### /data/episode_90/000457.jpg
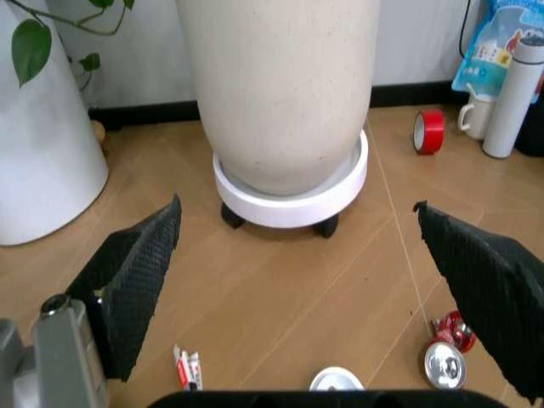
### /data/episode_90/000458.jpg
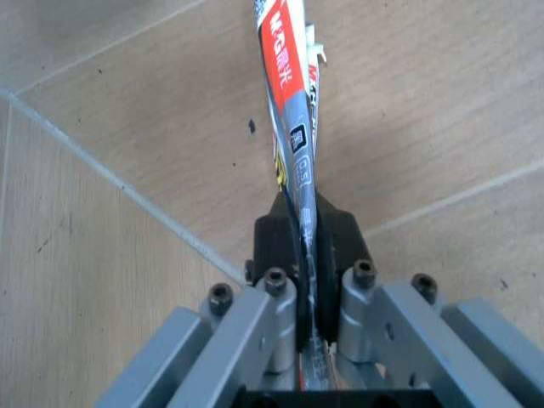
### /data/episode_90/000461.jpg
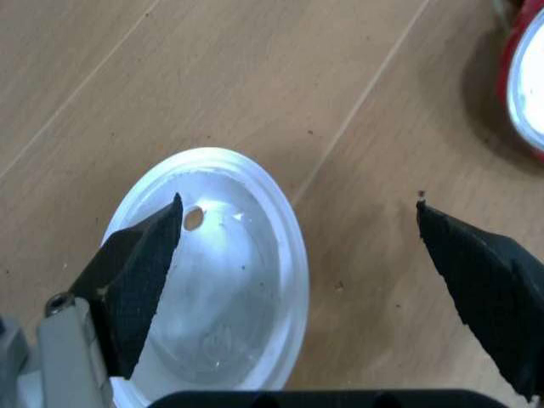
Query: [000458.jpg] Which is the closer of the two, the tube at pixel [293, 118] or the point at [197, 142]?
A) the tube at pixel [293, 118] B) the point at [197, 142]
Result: A
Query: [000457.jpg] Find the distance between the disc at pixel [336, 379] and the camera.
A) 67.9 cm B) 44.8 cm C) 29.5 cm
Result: B
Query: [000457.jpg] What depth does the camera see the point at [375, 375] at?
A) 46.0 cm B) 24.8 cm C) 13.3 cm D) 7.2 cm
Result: A
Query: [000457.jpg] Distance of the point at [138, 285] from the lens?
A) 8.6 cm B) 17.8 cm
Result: A
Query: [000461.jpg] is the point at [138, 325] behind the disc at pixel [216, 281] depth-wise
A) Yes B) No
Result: B
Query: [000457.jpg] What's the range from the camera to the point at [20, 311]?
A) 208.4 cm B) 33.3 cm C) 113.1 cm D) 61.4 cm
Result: D
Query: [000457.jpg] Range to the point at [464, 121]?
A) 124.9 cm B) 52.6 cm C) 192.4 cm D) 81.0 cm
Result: D
